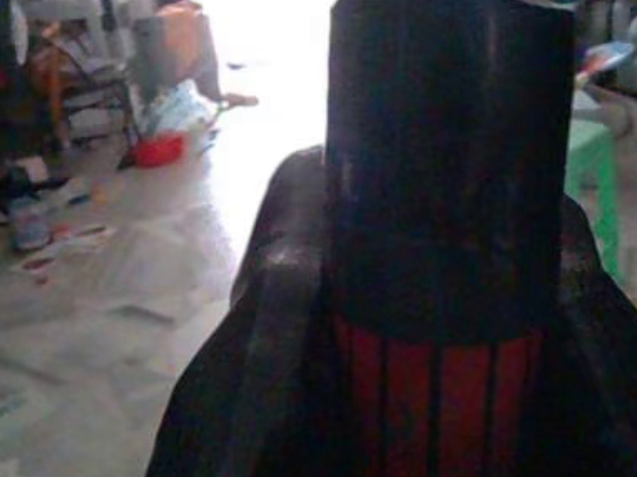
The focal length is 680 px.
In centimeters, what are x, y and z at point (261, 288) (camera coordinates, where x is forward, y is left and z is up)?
(7.0, 0.6, -0.5)

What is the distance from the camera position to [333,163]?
66 millimetres

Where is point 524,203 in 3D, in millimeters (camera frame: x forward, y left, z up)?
(60, -18, 3)

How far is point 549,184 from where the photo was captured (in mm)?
62

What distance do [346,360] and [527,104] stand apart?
30 mm

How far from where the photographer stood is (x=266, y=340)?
0.064 meters

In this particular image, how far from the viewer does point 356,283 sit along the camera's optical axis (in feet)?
0.214

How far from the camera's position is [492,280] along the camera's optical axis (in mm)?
61

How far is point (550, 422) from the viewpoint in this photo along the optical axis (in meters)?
0.066

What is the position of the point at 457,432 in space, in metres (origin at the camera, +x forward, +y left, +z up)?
(0.066, -0.013, -0.019)

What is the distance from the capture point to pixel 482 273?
61 millimetres

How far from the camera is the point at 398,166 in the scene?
6.0 cm

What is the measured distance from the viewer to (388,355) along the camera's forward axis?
0.065m
